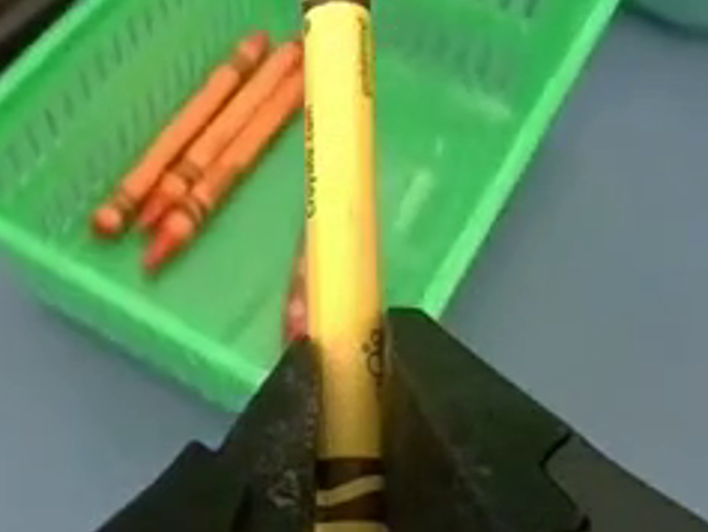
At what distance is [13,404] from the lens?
234 millimetres

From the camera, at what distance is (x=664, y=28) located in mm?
325

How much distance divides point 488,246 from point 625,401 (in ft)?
0.174

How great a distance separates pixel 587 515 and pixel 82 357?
0.642ft

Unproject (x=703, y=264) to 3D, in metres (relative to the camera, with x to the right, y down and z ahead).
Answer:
(0.093, -0.001, 0.276)

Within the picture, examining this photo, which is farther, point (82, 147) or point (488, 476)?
point (82, 147)

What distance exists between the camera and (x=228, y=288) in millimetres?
255

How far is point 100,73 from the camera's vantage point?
24.1 centimetres

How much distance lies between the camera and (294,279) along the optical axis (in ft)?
0.845

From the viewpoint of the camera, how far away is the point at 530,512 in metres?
0.066

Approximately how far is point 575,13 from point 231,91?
9.8 cm

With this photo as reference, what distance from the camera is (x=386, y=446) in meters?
0.080

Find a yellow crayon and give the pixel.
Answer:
[336,216]

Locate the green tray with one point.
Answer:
(147, 294)

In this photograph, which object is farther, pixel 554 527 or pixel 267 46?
pixel 267 46

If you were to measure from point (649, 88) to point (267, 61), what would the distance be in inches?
4.66

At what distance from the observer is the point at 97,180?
0.256 meters

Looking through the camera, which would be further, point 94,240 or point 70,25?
point 94,240

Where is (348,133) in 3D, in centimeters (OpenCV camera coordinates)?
(-0.1, -1.6, 11.3)
